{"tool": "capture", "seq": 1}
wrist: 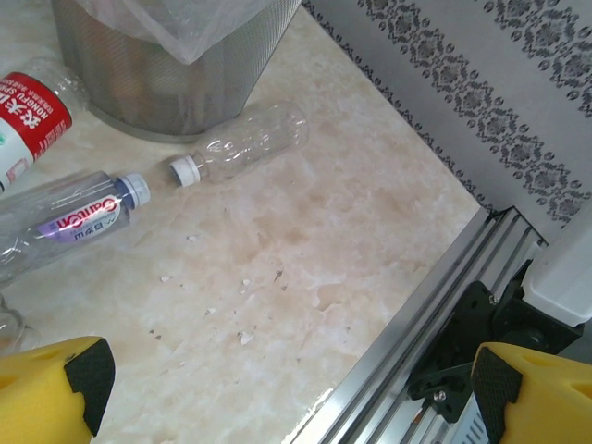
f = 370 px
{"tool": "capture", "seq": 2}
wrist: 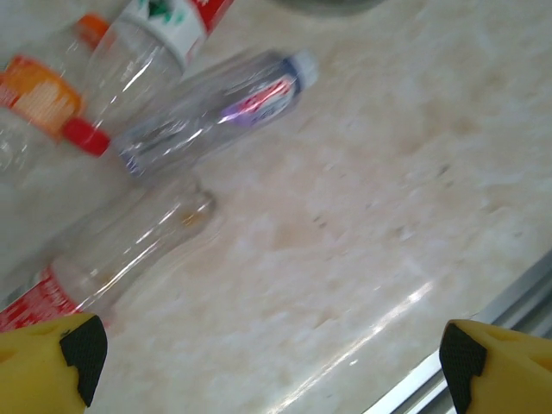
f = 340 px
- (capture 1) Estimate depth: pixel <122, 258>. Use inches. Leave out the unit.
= 13.6
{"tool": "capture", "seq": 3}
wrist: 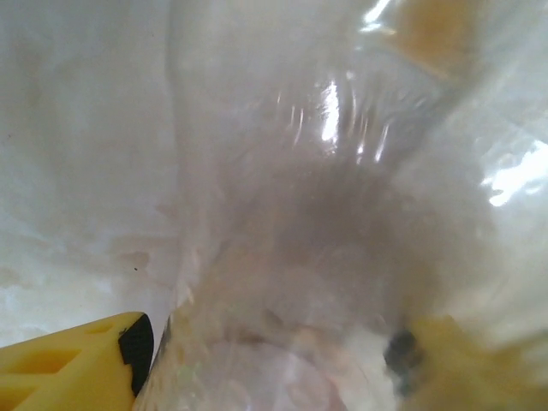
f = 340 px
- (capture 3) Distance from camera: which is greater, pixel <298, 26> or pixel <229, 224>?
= pixel <229, 224>
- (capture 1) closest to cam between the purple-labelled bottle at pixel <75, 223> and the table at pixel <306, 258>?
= purple-labelled bottle
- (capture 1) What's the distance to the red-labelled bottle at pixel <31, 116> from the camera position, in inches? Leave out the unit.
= 12.2
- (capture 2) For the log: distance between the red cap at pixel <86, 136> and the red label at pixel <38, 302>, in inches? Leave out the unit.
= 4.8
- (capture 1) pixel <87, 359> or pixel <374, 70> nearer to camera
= pixel <87, 359>
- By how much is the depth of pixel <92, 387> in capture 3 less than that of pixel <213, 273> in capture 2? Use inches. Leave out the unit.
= 9.0
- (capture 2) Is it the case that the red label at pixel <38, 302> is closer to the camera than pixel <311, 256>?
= Yep.
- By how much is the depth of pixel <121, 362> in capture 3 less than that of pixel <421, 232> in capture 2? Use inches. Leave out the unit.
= 9.8
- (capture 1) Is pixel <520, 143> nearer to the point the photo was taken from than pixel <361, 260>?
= Nope.
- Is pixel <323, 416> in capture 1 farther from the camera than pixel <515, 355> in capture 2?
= Yep.
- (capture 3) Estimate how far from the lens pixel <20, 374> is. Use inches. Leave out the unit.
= 2.4
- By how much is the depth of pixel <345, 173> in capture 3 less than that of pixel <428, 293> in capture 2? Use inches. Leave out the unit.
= 9.3
